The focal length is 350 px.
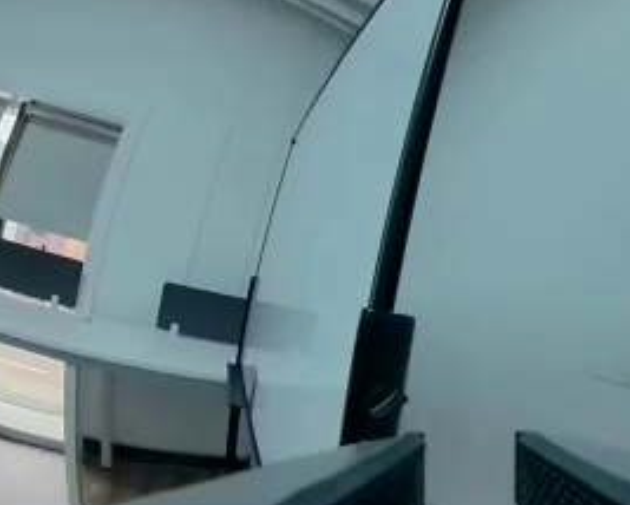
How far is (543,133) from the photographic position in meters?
0.946

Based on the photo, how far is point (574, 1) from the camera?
2.979 ft

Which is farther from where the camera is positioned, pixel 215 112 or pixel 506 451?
pixel 215 112

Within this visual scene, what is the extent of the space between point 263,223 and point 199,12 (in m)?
1.353

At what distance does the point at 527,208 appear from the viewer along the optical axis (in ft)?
3.120

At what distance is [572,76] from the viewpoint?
2.822 feet

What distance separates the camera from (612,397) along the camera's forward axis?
537mm

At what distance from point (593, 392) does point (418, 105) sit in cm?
76.0

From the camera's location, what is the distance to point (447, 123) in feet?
5.464

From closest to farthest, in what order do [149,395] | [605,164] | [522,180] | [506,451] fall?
[605,164], [506,451], [522,180], [149,395]

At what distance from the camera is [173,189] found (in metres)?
2.075

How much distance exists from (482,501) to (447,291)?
2.500 ft

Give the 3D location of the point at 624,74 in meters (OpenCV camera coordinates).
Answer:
(0.788, -0.522, 0.658)

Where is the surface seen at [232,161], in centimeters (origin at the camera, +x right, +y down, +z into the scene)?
(-48.4, -50.9, 214.2)

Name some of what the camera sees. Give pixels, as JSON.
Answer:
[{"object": "whiteboard", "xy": [357, 175]}]

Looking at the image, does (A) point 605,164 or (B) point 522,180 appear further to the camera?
(B) point 522,180

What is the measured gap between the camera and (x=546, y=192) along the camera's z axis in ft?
2.897

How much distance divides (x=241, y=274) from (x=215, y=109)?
0.950 m
